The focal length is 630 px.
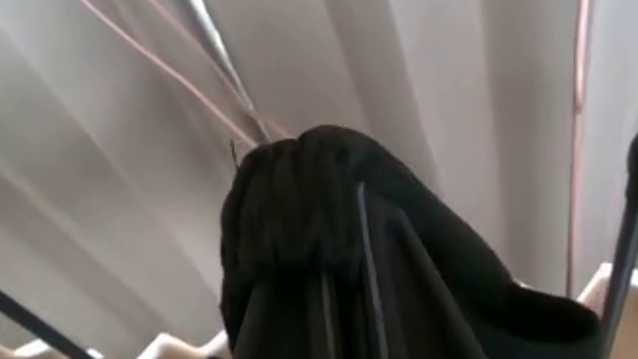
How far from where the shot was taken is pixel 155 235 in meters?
1.07

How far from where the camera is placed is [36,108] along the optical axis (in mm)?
822

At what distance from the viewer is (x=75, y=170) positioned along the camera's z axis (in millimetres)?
923

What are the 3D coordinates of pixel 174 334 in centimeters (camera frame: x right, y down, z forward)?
(-32.3, 34.5, 138.3)

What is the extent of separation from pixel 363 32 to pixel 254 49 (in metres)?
0.13

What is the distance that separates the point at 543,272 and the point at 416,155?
0.47 m

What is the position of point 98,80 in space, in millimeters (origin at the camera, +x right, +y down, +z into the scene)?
(-273, -121, 789)

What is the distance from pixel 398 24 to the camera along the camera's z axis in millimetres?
734

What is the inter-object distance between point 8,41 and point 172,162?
11.03 inches

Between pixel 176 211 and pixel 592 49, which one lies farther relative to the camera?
pixel 176 211

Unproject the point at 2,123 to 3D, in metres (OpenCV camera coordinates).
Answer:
(-0.421, -0.074, 0.837)

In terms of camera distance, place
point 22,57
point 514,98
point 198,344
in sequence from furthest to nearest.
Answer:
point 198,344
point 514,98
point 22,57

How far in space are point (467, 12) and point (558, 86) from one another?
0.530 feet

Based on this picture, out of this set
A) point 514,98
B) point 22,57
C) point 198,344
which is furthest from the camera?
point 198,344

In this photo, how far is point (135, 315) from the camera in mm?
1312

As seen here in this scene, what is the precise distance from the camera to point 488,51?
83.5 centimetres

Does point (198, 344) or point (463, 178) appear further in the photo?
point (198, 344)

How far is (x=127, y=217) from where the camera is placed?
102.2 centimetres

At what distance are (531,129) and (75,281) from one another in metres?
0.84

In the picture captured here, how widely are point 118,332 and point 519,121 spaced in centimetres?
96.2

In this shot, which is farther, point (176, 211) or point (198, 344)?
point (198, 344)

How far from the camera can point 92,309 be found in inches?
49.89

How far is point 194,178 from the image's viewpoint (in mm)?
964
